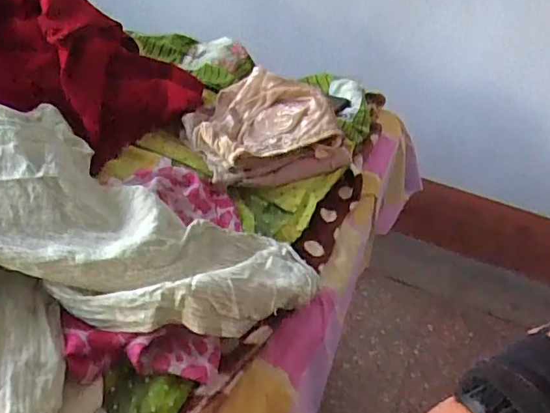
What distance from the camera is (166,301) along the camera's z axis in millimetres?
428

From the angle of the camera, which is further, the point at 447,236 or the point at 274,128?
the point at 447,236

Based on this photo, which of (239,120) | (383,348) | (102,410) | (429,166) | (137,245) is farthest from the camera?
(429,166)

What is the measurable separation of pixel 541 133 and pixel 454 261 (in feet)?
1.320

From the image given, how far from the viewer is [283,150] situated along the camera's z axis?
2.188ft

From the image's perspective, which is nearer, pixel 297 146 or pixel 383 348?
pixel 297 146

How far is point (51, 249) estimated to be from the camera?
1.456 feet

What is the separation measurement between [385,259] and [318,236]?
82.0 cm

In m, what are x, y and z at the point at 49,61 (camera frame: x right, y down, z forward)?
(-0.302, -0.194, 0.693)

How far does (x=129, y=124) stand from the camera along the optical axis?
2.462ft

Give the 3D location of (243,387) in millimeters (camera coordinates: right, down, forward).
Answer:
(-28, 159, 460)

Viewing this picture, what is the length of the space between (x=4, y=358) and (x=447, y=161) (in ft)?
3.900

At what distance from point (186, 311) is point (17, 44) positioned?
471mm

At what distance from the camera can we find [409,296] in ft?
4.434

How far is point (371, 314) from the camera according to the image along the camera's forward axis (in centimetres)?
127.3

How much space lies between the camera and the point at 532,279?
4.727 ft

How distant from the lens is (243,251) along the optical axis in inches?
21.06

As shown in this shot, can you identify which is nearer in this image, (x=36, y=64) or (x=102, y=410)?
(x=102, y=410)

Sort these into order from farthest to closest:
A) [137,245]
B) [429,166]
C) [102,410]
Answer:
1. [429,166]
2. [137,245]
3. [102,410]

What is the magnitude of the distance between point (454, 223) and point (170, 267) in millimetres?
1152

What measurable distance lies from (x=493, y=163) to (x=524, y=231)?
0.237m

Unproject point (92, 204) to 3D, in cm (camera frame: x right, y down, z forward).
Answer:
(-17.7, -0.2, 50.5)

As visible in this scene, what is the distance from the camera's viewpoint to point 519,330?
1.290 meters
